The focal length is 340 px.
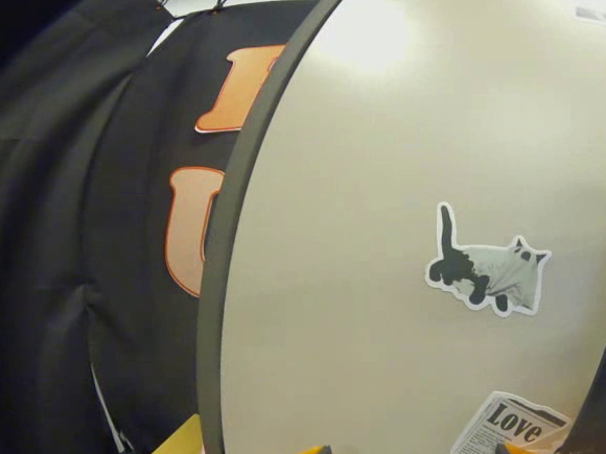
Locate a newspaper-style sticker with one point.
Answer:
(506,426)

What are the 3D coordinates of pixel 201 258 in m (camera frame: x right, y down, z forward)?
(-0.209, 0.061, 0.656)

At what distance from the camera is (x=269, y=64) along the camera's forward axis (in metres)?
0.712

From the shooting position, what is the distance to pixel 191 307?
655 millimetres

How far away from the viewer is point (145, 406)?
66.9cm

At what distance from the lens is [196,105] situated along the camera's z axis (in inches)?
28.27

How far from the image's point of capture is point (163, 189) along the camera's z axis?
2.286ft

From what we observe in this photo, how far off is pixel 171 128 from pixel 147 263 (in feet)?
1.117

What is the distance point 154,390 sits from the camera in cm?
66.9

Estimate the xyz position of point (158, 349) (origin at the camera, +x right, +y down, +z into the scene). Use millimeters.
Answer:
(-351, 279, 669)

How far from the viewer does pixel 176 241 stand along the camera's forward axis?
67.4 centimetres

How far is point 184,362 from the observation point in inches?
25.68

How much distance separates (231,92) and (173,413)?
2.744ft
